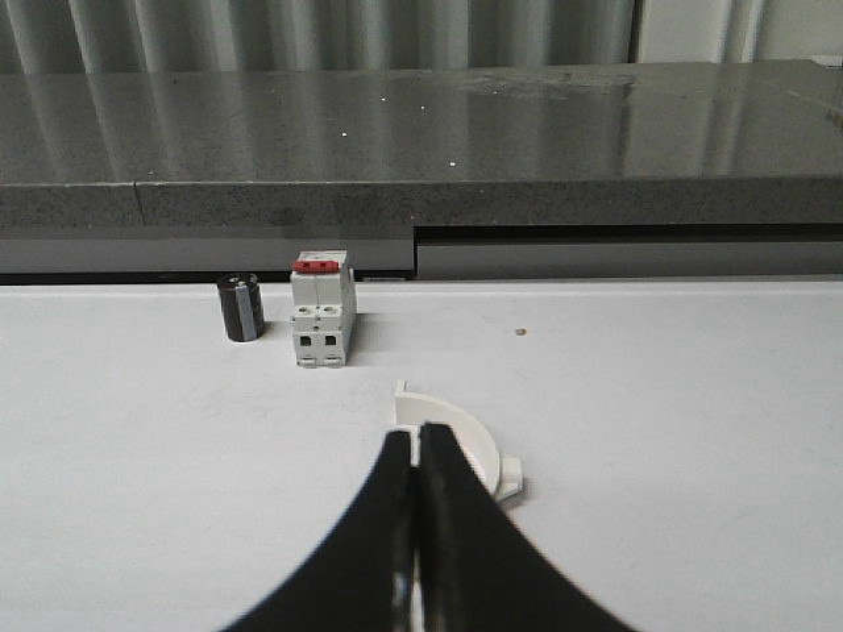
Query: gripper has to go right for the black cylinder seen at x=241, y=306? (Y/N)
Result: N
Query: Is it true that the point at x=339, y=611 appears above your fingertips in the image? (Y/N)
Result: N.
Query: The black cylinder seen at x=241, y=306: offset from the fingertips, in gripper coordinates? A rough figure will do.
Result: The gripper should go 14 cm to the left, 10 cm down and 35 cm forward.
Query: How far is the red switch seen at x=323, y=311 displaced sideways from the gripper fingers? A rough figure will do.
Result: That's 7 cm to the left.
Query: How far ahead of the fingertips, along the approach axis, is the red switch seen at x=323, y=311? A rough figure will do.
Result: Around 32 cm forward.
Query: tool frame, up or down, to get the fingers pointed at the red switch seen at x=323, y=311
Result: In the tool frame, pointing straight at the red switch seen at x=323, y=311 requires the gripper to move down.
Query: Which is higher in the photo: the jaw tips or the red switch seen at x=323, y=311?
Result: The red switch seen at x=323, y=311 is higher in the photo.
